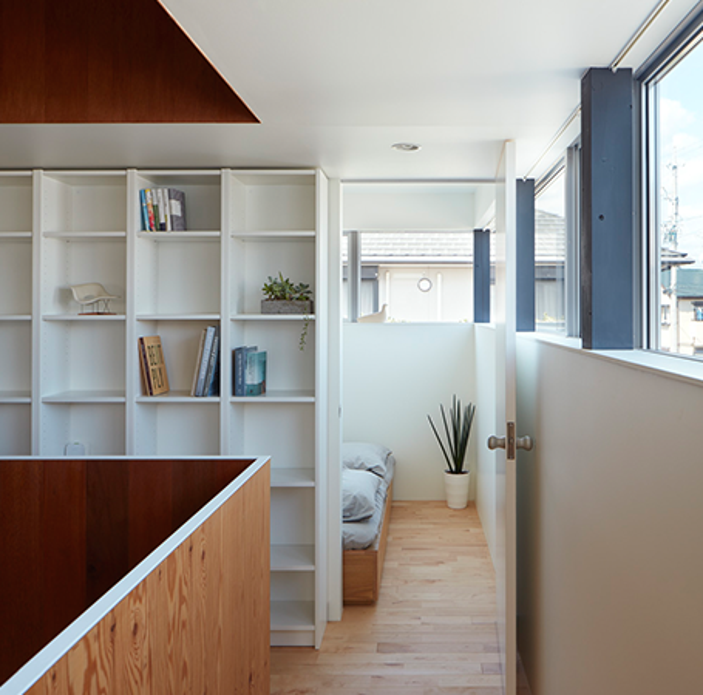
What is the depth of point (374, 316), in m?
5.020
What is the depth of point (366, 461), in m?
4.348
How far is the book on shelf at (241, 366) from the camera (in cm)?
291.6
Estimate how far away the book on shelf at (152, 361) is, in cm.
299.8
